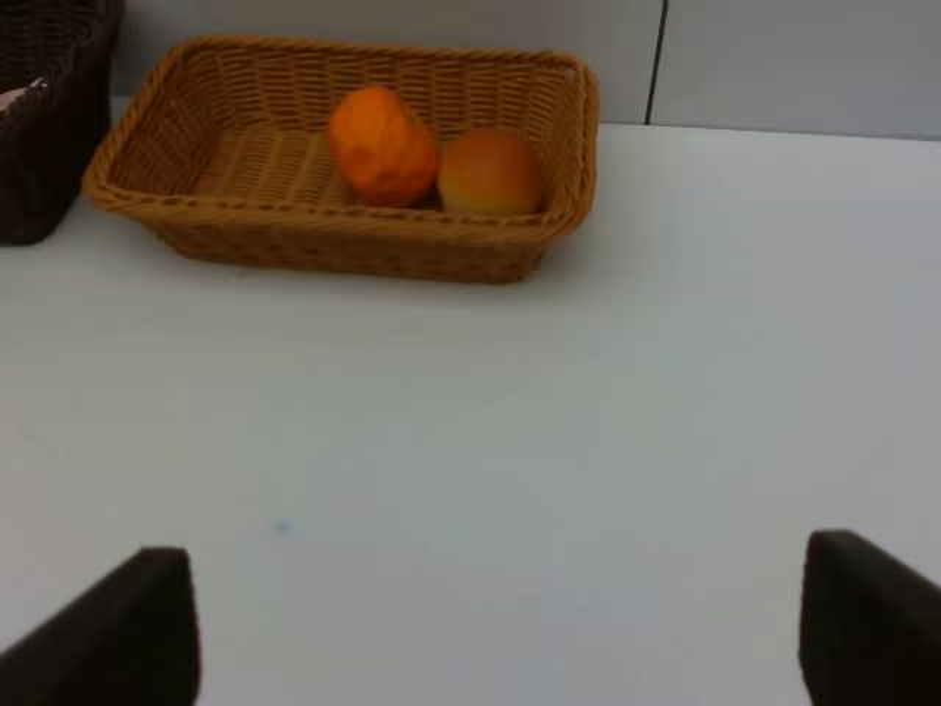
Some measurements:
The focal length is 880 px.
Input: With a tolerance of 0.4 inches, is the gripper pointed at the peach?
Output: Nope
Input: The tan basket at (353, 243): still ahead of the fingertips after they advance 27 inches in the direction they face?
Output: Nope
Input: how far ahead along the gripper direction is the peach
Give it in inches. A rough figure will do.
Output: 16 inches
Input: Align with the tan basket: left or right?
Output: Left
